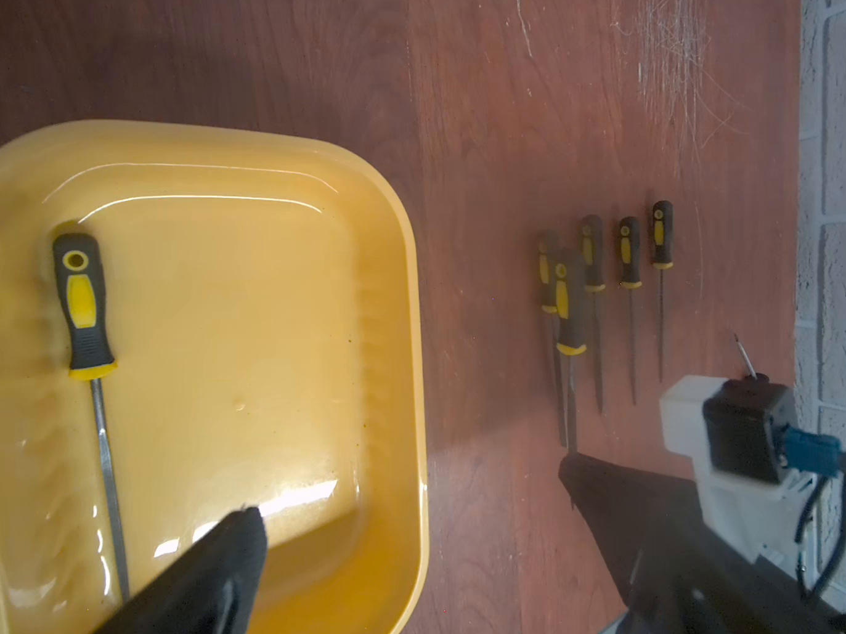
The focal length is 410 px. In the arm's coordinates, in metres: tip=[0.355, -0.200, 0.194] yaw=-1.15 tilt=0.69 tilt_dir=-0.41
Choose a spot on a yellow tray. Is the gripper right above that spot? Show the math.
Yellow tray: pixel (265, 386)
Going straight down, the gripper lands at: (304, 365)
Error right in the image ≈ -0.022 m
Error up in the image ≈ -0.009 m
Image right, in the arm's axes = (cos(yaw), sin(yaw)) = (cos(-1.15), sin(-1.15)) = (0.408, -0.913)
Image up, in the arm's axes = (-sin(yaw), cos(yaw)) = (0.913, 0.408)
Move = error right × image right + error up × image up = -0.022 × (0.408, -0.913) + (-0.009) × (0.913, 0.408) = (-0.017, 0.016) m
New position = tip + move = (0.355, -0.200) + (-0.017, 0.016) = (0.338, -0.184) m
Distance to move = √((-0.017)² + 0.016²) = 0.023 m
Lined up (within 0.02 m)? 0.023 ≥ 0.02, so no
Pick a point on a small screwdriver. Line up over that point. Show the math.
Small screwdriver: pixel (630, 230)
Going straight down, the gripper lands at: (304, 365)
Error right in the image ≈ 0.281 m
Error up in the image ≈ 0.086 m
Image right, in the arm's axes = (cos(yaw), sin(yaw)) = (cos(-1.15), sin(-1.15)) = (0.408, -0.913)
Image up, in the arm's axes = (-sin(yaw), cos(yaw)) = (0.913, 0.408)
Move = error right × image right + error up × image up = 0.281 × (0.408, -0.913) + 0.086 × (0.913, 0.408) = (0.193, -0.221) m
New position = tip + move = (0.355, -0.200) + (0.193, -0.221) = (0.548, -0.421) m
Distance to move = √(0.193² + (-0.221)²) = 0.293 m
Lined up already (within 0.02 m)? 0.293 ≥ 0.02, so no
